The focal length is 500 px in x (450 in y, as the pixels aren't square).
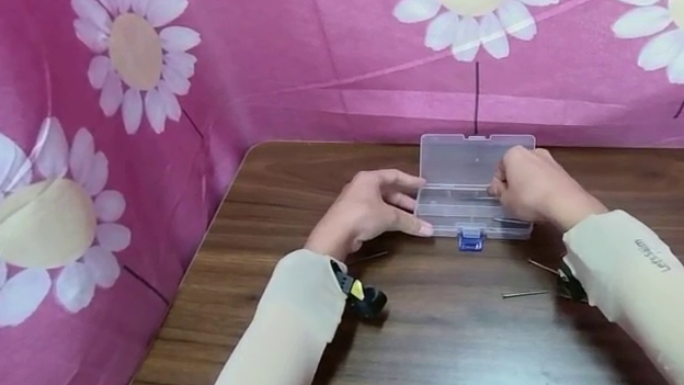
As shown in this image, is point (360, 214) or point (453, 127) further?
point (453, 127)

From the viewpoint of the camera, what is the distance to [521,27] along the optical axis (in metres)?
0.516

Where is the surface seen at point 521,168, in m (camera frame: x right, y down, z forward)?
(0.173, -0.026, 0.467)

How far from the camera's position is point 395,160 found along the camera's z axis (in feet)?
2.263

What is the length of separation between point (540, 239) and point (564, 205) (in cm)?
14.4

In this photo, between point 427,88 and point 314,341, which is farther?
point 427,88

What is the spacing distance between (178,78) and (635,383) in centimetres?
60.1

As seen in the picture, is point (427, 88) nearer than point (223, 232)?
Yes

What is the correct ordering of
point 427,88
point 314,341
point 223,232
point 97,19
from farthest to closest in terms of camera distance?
point 223,232 > point 427,88 > point 97,19 > point 314,341

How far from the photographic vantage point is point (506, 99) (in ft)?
1.906

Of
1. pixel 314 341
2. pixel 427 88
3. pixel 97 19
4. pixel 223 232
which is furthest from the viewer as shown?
pixel 223 232

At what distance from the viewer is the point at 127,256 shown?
0.517m

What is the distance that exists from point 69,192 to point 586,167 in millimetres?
535

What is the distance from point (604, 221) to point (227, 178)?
513mm

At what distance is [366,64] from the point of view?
60.1cm

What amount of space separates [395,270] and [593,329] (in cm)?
22.2

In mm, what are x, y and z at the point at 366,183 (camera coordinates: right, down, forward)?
(26, -10, 543)

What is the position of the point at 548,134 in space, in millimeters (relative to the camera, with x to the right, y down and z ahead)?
(257, -82, 602)

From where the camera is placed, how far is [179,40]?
0.608 meters

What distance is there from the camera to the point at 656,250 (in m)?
0.352

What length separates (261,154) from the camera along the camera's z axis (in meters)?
0.750

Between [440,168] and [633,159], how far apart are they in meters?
0.240

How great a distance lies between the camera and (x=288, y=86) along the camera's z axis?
669 mm
